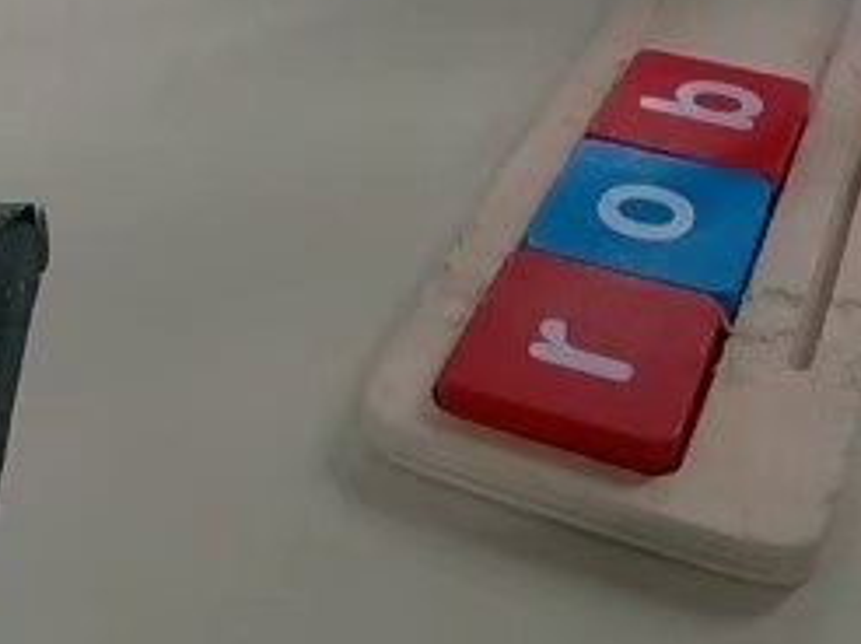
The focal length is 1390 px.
How much is the width of the red block at [575, 358]? In m, please.
0.031 m
What's the z-distance of the blue block at [631, 211] from the camera? In m, please.
0.205 m
What's the camera's distance to the red block at [575, 358]? In m, please.
0.174 m
